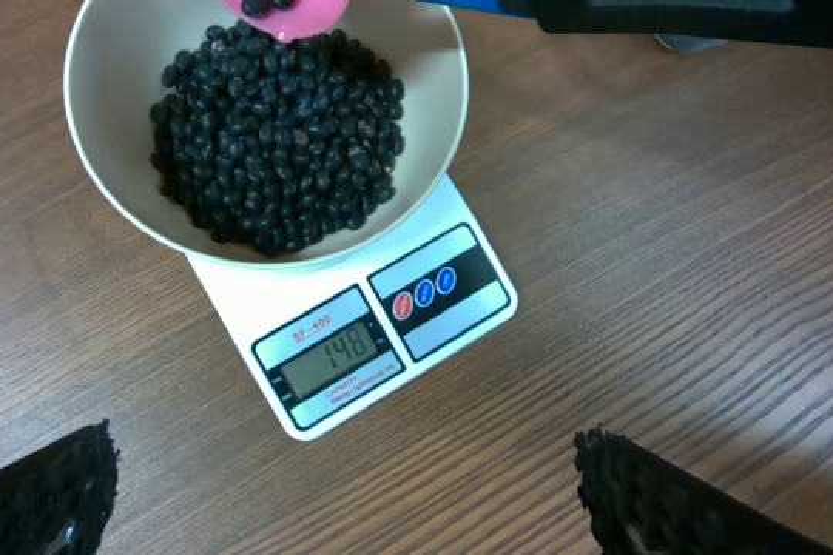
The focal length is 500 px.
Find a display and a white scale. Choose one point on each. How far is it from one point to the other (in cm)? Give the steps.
Display: at (329, 361), depth ≈ 27.4 cm
White scale: at (363, 321), depth ≈ 27.8 cm
Offset across the image ≈ 2.8 cm
Depth offset = 27.8 − 27.4 = 0.4 cm
Total distance = √(offset across the image² + depth offset²) = √(2.8² + 0.4²) = 2.8 cm
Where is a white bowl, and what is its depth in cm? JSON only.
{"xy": [130, 36], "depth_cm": 23.2}
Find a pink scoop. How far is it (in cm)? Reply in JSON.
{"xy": [281, 22], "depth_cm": 19.7}
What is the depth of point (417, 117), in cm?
25.7
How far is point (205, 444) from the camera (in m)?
0.280
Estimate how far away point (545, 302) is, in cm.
30.8
